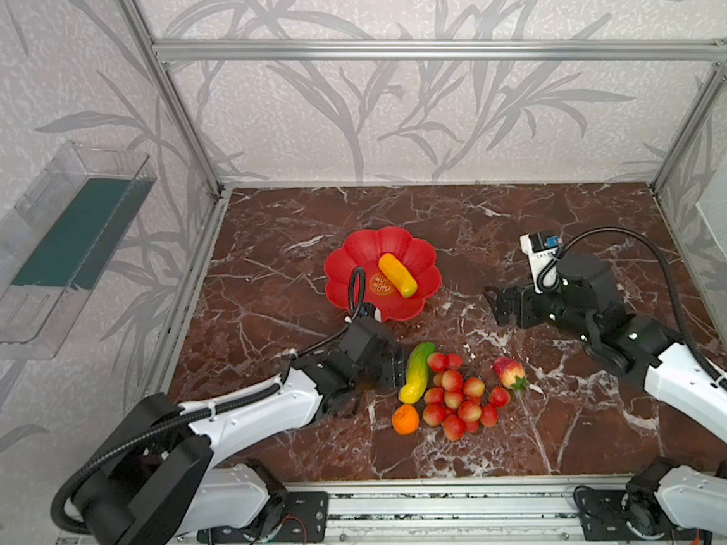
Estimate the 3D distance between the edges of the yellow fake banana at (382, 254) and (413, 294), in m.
0.119
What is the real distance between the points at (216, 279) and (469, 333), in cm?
57.9
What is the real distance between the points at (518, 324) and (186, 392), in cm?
64.4
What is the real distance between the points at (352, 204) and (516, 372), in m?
0.584
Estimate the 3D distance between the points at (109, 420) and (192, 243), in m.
0.446
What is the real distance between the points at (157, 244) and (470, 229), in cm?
71.6
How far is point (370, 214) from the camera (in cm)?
118.6
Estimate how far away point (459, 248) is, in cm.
111.4
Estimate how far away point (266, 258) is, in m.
1.093
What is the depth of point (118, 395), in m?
0.902
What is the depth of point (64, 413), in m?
0.762
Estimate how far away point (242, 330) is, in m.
0.971
